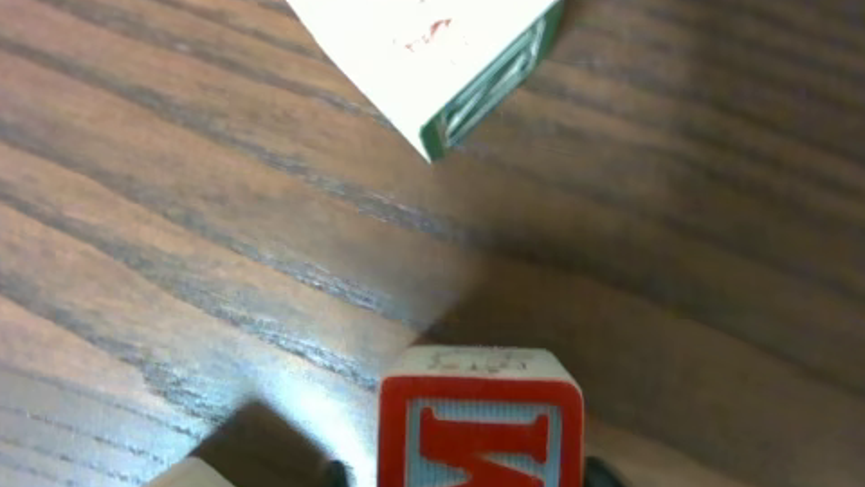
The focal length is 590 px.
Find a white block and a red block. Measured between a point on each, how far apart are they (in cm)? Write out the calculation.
White block: at (433, 36), depth ≈ 8.2 cm
Red block: at (482, 404), depth ≈ 8.3 cm
Difference across the image ≈ 5.2 cm
Depth difference = 8.3 − 8.2 = 0.1 cm
Total distance = √(difference across the image² + depth difference²) = √(5.2² + 0.1²) = 5.2 cm
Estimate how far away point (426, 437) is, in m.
0.083
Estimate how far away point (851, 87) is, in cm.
11.0
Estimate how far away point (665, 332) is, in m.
0.114
